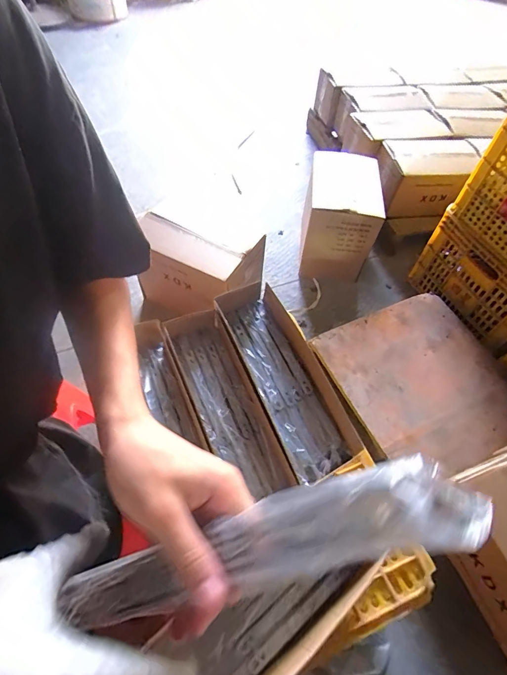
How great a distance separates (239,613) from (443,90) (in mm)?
1827

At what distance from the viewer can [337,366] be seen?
0.957 m

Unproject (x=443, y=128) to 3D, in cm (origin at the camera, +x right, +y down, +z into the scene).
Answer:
(72.4, -79.9, 135.6)

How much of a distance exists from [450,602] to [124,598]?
0.837m

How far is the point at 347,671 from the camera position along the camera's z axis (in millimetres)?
710

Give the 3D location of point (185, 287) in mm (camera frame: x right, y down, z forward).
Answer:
(-192, -142, 1007)

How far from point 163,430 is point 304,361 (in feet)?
1.210

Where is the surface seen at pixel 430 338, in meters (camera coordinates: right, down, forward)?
(0.505, 0.004, 1.015)

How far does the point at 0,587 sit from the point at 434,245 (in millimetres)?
1266

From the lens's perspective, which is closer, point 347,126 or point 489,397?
point 489,397

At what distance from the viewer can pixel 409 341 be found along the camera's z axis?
100.6 cm

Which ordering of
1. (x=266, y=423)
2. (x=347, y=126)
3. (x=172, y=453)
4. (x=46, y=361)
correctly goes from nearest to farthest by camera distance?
(x=172, y=453)
(x=46, y=361)
(x=266, y=423)
(x=347, y=126)

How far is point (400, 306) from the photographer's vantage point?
1.068 metres

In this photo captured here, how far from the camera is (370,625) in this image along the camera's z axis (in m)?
0.522

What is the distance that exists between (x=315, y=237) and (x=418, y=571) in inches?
37.39

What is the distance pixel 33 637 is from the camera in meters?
0.182

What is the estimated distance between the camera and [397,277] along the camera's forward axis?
4.361 ft

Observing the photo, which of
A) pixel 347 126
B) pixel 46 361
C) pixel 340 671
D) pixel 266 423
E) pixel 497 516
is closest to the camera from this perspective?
pixel 46 361

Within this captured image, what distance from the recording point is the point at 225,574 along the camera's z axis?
20.8 cm

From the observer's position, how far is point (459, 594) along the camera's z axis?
781mm

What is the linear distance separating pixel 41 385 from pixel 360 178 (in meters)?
1.116

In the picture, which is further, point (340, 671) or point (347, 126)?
point (347, 126)

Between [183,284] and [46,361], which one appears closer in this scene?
[46,361]
